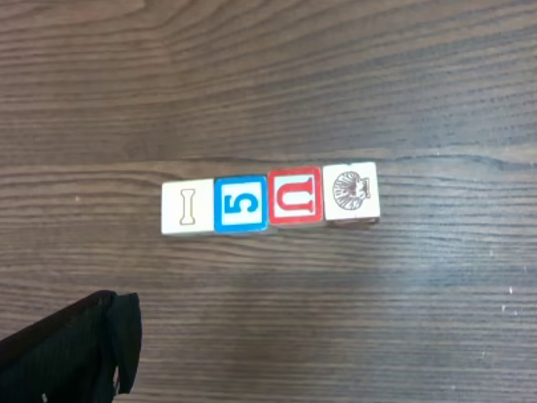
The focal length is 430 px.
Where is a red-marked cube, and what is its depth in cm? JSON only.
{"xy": [294, 182], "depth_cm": 23.6}
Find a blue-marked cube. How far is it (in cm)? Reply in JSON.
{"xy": [241, 216], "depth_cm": 23.5}
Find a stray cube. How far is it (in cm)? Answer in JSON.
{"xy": [350, 178], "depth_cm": 23.3}
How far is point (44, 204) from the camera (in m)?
0.28
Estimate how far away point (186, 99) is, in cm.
28.7
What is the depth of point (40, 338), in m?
0.07
